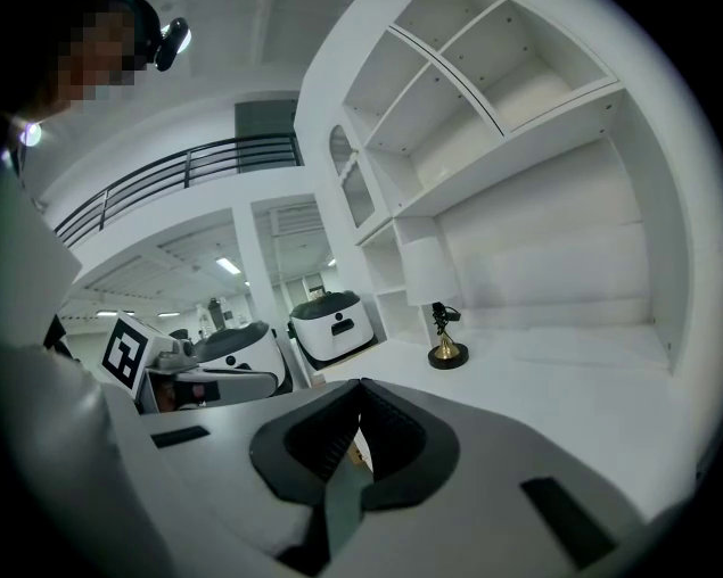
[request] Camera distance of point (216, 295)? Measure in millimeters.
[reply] 3332 mm.
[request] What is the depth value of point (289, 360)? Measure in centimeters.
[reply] 160.2 cm.
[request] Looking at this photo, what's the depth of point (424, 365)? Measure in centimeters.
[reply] 51.8 cm.
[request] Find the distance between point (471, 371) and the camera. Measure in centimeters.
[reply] 39.6 cm.
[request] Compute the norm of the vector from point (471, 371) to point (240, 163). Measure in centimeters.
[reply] 316.6 cm.
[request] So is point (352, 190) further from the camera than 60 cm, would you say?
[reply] Yes.
